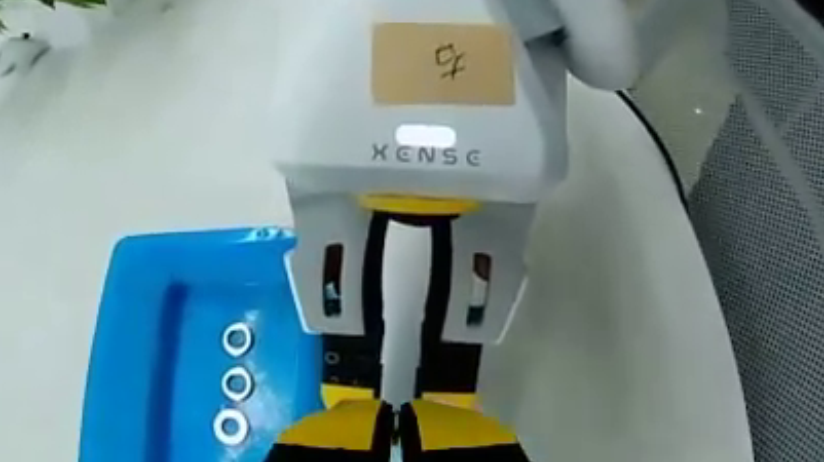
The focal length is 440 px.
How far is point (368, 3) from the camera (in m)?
0.077
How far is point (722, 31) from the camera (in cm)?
25.6
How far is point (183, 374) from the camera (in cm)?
21.5
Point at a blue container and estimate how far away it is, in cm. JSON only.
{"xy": [153, 458], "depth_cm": 18.4}
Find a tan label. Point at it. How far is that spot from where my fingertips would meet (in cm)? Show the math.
Where the fingertips would meet: at (405, 408), depth ≈ 11.6 cm
Tan label: at (422, 64), depth ≈ 7.5 cm
Forward = object depth - fingertip depth = 7.5 - 11.6 = -4.1 cm
Right of the fingertips ≈ 0.2 cm
Down from the fingertips ≈ -8.4 cm
Total distance = √(forward² + right² + down²) = √((-4.1)² + 0.2² + (-8.4)²) = 9.3 cm
